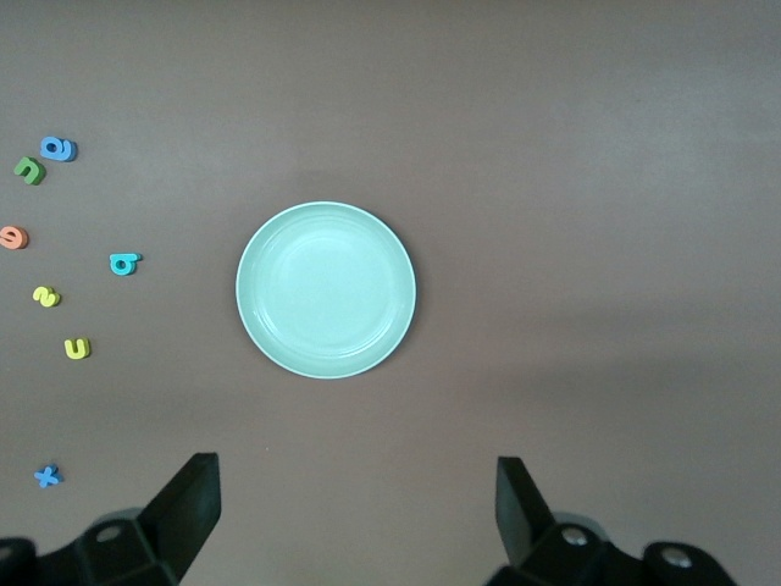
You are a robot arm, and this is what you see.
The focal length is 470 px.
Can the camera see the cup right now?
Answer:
No.
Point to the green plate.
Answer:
326,289
